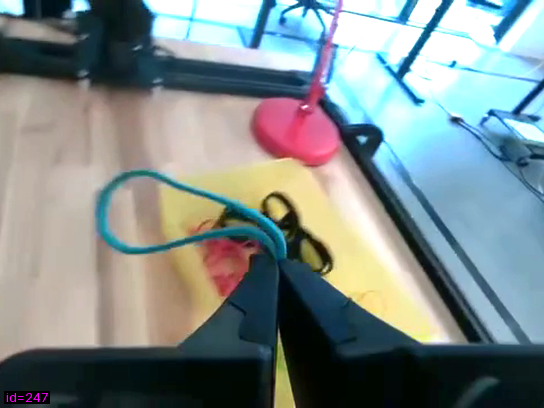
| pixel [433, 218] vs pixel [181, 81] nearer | pixel [181, 81] |
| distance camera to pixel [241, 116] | 60.9 cm |
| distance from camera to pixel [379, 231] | 52.9 cm |
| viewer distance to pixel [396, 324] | 38.2 cm |
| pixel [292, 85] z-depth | 71.0 cm |
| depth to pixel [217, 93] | 62.9 cm |
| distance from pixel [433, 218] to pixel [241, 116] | 186.4 cm |
